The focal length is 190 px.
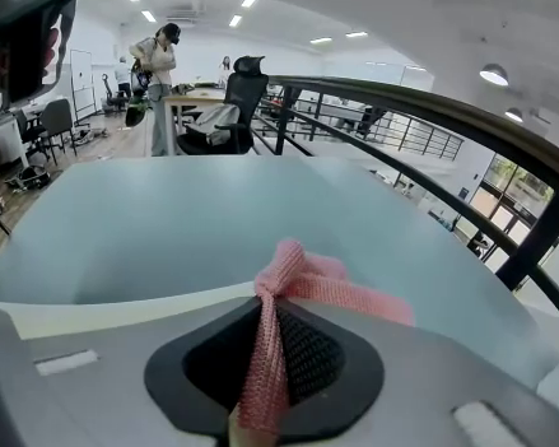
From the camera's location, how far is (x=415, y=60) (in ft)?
8.972

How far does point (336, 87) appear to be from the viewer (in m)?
0.687

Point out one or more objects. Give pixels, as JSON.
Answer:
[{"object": "cloth", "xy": [270, 303]}]

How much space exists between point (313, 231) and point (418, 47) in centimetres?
501.9

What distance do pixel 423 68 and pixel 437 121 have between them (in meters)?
4.894

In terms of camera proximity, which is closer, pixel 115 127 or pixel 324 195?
pixel 324 195

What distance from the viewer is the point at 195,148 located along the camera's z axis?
1.296 metres

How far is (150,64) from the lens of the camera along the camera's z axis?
4.280 ft

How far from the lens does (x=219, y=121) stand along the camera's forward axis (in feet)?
4.397

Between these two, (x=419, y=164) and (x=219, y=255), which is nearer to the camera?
(x=219, y=255)

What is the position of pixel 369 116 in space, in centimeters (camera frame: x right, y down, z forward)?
(193.8, -219.8, 348.3)

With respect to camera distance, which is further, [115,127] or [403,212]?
[115,127]

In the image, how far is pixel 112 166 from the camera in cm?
32.7

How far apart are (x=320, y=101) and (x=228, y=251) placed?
3218mm

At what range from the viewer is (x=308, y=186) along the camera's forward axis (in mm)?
404

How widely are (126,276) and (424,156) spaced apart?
6.768 metres

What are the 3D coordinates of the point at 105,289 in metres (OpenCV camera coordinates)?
(-0.179, 0.075, 0.155)

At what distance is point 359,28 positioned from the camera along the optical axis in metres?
2.215
